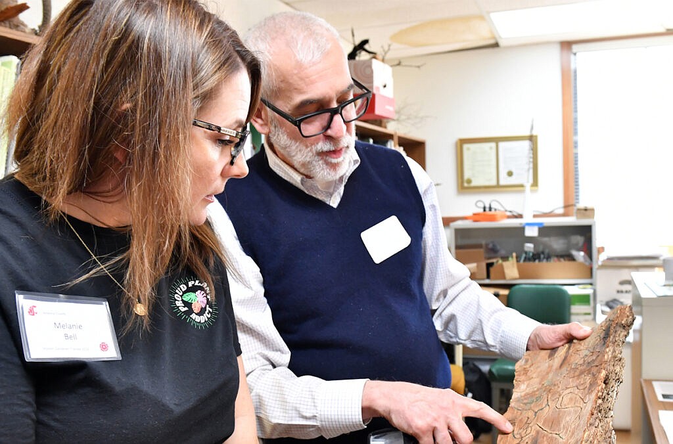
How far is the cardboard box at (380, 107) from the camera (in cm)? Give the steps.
Opposite edges: (361, 117), (394, 117)
Real span: about 21.4 cm
Apparent span = 394 - 361 = 33 px
Focal length: about 630 px
Depth = focal length * real span / apparent span = 630 * 21.4 / 33 = 408.5 cm
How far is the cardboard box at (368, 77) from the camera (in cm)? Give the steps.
Opposite edges: (350, 74), (392, 74)
Real span: about 24.8 cm
Apparent span = 392 - 350 = 42 px
Depth = focal length * real span / apparent span = 630 * 24.8 / 42 = 372.0 cm
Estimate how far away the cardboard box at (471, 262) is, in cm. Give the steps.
Opposite edges: (455, 256), (485, 256)
Real span: about 21.6 cm
Apparent span = 485 - 455 = 30 px
Depth = focal length * real span / apparent span = 630 * 21.6 / 30 = 453.6 cm
